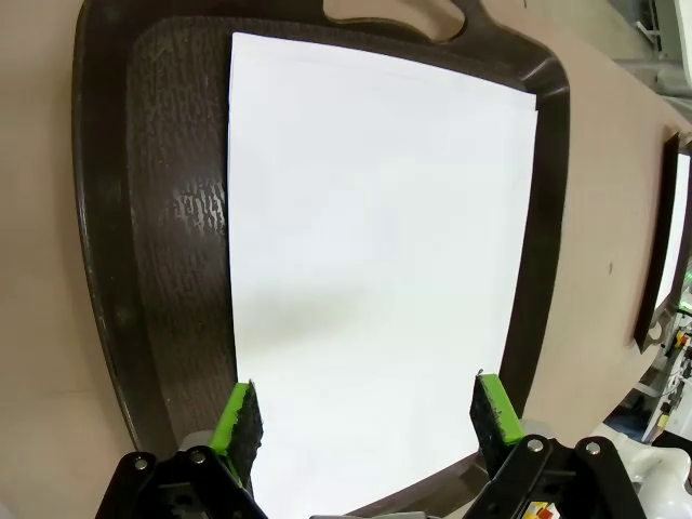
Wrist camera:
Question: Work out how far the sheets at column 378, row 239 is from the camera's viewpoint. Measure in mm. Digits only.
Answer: 205

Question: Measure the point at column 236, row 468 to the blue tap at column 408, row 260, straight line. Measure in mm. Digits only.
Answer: Not in the image

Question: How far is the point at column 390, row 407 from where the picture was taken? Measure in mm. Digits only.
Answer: 247

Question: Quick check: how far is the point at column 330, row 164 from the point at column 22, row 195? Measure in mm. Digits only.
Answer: 141

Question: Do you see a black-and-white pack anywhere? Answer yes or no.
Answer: No

